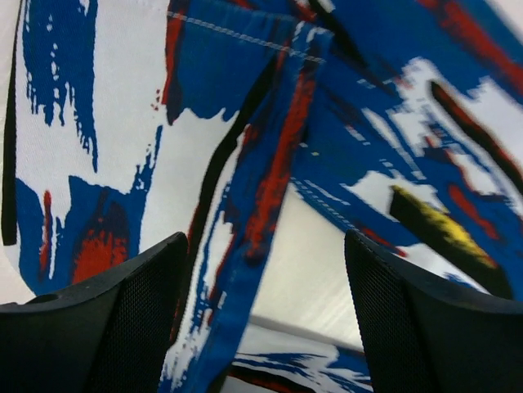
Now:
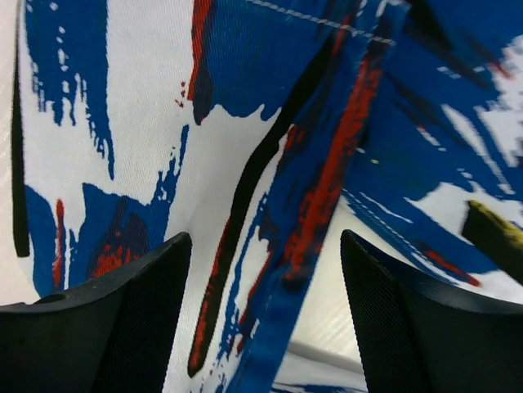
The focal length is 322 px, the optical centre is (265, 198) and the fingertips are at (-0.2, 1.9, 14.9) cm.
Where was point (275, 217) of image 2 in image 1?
[236, 203]
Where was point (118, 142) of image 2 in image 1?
[101, 139]
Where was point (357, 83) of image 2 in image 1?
[296, 91]
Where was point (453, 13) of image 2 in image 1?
[366, 40]
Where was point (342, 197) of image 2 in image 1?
[291, 184]
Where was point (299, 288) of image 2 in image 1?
[258, 263]
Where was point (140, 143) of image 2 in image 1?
[120, 141]
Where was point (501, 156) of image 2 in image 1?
[410, 148]
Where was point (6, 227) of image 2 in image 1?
out of view
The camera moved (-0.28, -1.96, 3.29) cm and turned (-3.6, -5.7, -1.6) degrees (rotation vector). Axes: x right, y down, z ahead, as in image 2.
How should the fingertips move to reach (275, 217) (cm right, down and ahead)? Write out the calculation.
Same point in image 1: (236, 203)
Lens distortion: small
Corrected for the turn = (236, 203) rotated by (3.6, 5.7, 1.6) degrees = (268, 182)
Shift in y = 182 - 217 = -35 px
Pixels from centre = 182 - 198 = -16 px
Depth = (focal length × move down - pixels from centre × move ahead) / shift = (322 × (-1.96) - (-16) × 3.29) / (-35) = (-631.12 - (-52.64)) / (-35) = -578.48 / (-35) = 16.5 cm
Right of the camera = (x - centre x) × depth / focal length = (275 - 265) × 16.5 / 322 = 0.5 cm
Down from the camera = (y - centre y) × depth / focal length = (217 - 198) × 16.5 / 322 = 1.0 cm
From the fingertips = (right, down, depth) - fingertips = (0.5, 1.0, 16.5) - (-0.2, 1.9, 14.9) = (0.7, -0.9, 1.6) cm
Would the fingertips close on that exact spot? no
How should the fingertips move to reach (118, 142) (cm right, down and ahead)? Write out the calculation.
Same point in image 1: (101, 139)
Lens distortion: small
Corrected for the turn = (101, 139) rotated by (3.6, 5.7, 1.6) degrees = (140, 117)
Shift in y = 117 - 142 = -25 px
Pixels from centre = 117 - 198 = -81 px
Depth = (focal length × move down - pixels from centre × move ahead) / shift = (322 × (-1.96) - (-81) × 3.29) / (-25) = (-631.12 - (-266.49)) / (-25) = -364.63 / (-25) = 14.6 cm
Right of the camera = (x - centre x) × depth / focal length = (118 - 265) × 14.6 / 322 = -6.7 cm
Down from the camera = (y - centre y) × depth / focal length = (142 - 198) × 14.6 / 322 = -2.5 cm
From the fingertips = (right, down, depth) - fingertips = (-6.7, -2.5, 14.6) - (-0.2, 1.9, 14.9) = (-6.5, -4.4, -0.3) cm
Would the fingertips close on that exact spot? no
